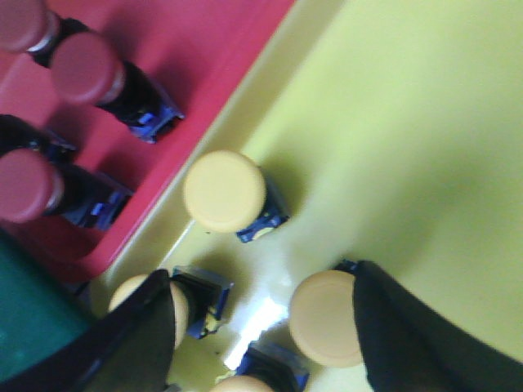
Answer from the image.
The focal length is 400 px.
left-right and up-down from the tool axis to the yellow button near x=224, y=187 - left by 19 mm; up by 6 mm
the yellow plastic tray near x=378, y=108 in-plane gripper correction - right by 69 mm; up by 29 mm
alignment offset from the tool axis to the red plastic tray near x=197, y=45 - left by 47 mm; up by 64 mm
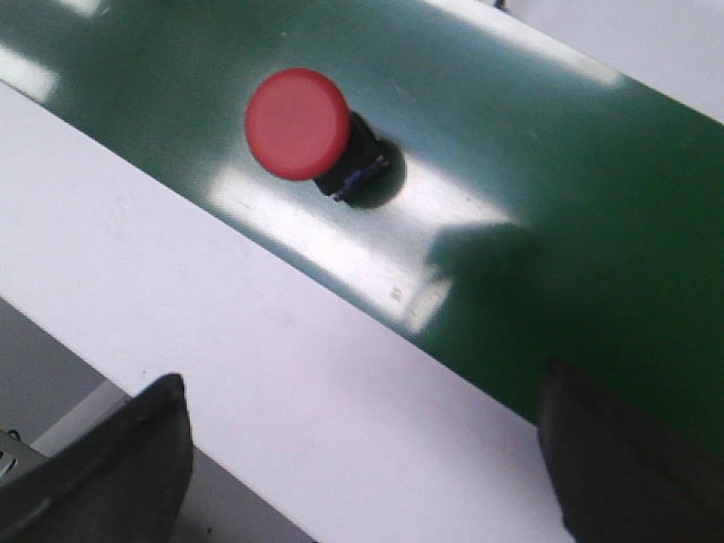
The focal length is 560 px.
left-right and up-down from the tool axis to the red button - left by 24 mm; up by 51 mm
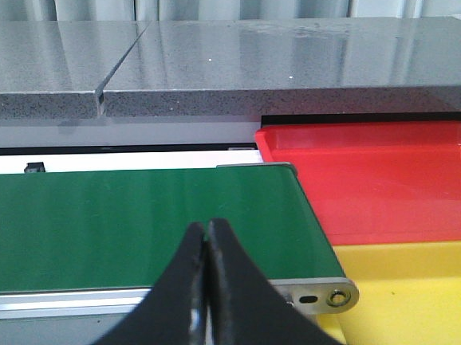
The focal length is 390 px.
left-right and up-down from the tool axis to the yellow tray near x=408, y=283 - right by 170 mm; down by 158 mm
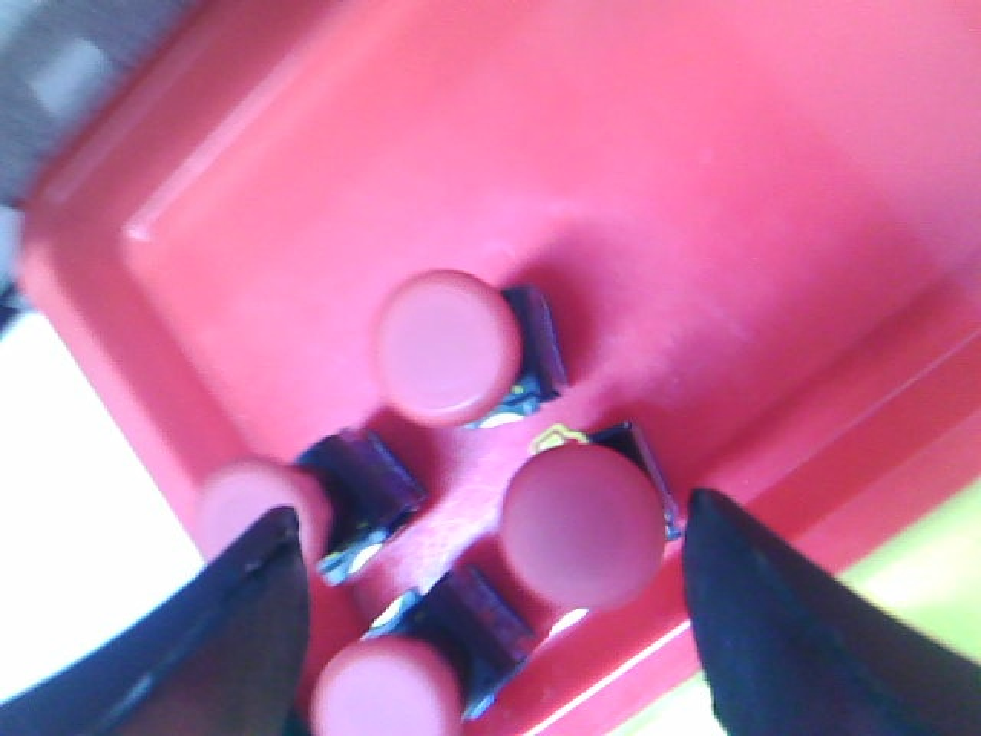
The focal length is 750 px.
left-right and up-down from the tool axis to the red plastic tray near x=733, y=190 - right by 73 mm; up by 35 mm
